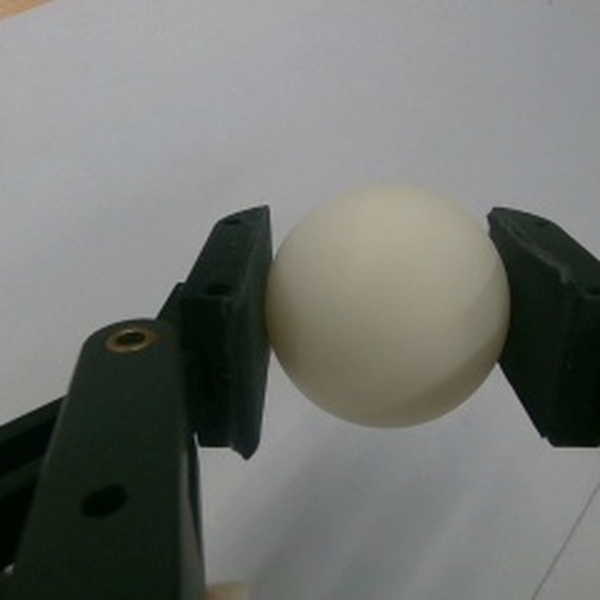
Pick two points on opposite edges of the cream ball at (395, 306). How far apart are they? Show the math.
Physical size ≈ 4.3 cm
Edge pixels: (268, 306), (508, 306)
Size in the image = 508 − 268 = 240 px
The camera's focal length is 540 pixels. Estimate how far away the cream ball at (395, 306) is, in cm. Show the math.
Distance from the camera = focal length × physical size ÷ size in the image = 540 × 4.3 ÷ 240 = 9.7 cm
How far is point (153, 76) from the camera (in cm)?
23.3
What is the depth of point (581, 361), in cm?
8.3
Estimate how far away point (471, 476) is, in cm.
16.0
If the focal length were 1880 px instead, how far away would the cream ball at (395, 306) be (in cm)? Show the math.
Distance from the camera = focal length × physical size ÷ size in the image = 1880 × 4.3 ÷ 240 = 33.7 cm
